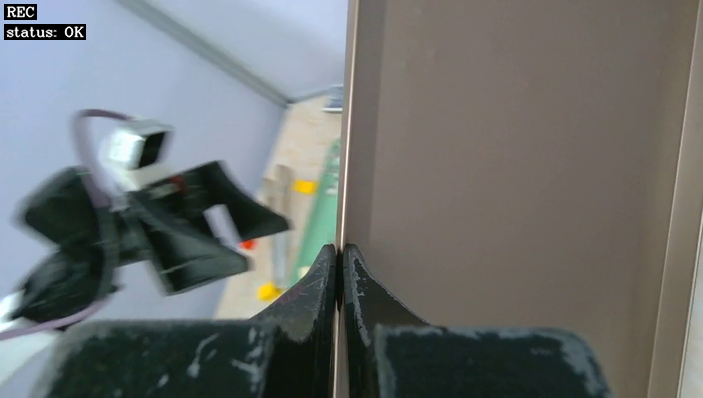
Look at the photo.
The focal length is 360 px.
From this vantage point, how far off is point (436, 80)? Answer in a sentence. Point (436, 80) appears at a camera distance of 5.7 in.
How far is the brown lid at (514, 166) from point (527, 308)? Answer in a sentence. distance from the brown lid at (514, 166) to point (527, 308) is roughly 2.5 in
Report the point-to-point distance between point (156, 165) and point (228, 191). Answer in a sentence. The straight-line distance between point (156, 165) and point (228, 191) is 3.0 in.
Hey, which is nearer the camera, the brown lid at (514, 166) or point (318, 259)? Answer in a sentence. Looking at the brown lid at (514, 166) and point (318, 259), the camera sits closer to point (318, 259).
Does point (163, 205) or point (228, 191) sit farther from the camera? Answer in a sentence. Out of point (163, 205) and point (228, 191), the one further from the camera is point (228, 191).
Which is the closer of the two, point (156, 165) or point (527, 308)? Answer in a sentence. In this photo, of point (156, 165) and point (527, 308), the one closer to the camera is point (527, 308).
